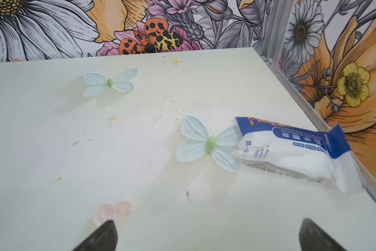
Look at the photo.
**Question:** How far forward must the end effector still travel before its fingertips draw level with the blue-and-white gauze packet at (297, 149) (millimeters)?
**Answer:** 108 mm

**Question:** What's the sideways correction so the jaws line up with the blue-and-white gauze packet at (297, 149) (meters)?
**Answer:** Right 0.098 m

